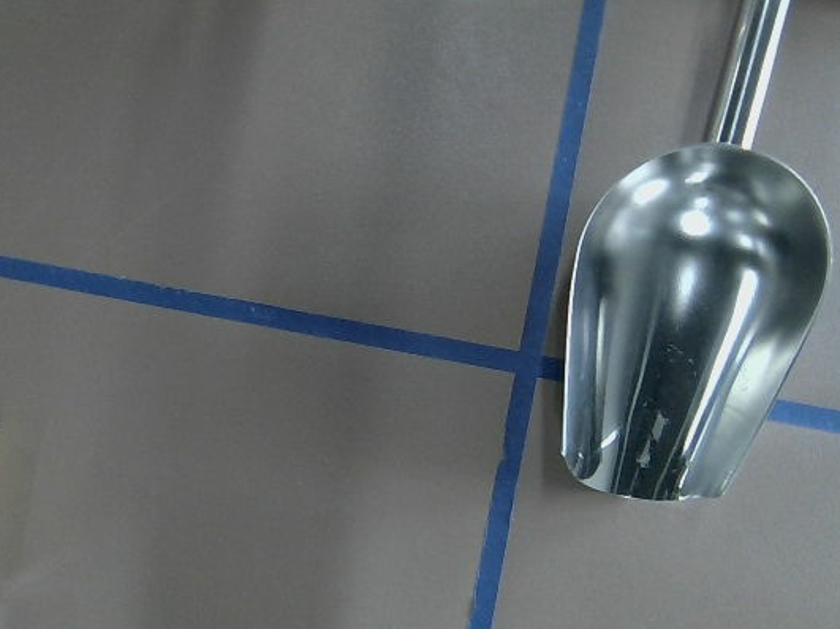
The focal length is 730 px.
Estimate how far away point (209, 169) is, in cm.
33.8
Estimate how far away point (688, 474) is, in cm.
30.3
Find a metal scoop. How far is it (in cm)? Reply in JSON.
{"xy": [687, 326], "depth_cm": 29.5}
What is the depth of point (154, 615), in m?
0.33
